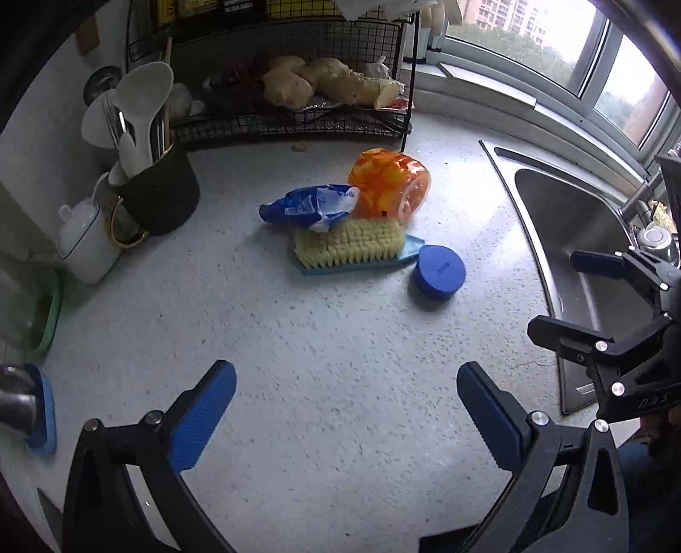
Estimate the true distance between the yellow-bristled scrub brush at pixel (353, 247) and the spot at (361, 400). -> 5.3 inches
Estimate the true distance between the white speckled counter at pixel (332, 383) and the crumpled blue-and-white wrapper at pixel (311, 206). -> 6.0 inches
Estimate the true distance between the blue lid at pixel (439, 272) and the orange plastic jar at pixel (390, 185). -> 3.7 inches
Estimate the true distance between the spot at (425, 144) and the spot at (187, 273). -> 15.0 inches
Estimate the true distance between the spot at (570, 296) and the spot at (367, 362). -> 20.4 inches
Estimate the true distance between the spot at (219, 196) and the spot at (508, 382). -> 15.2 inches
